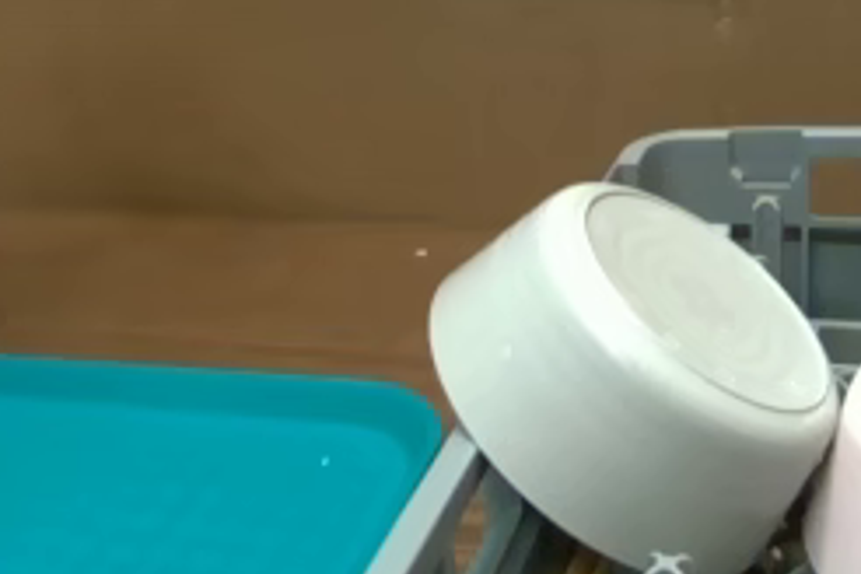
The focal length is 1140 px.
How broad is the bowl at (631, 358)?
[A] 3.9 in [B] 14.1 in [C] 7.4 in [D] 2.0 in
[A] 3.9 in

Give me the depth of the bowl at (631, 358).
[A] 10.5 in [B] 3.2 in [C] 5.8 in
[A] 10.5 in

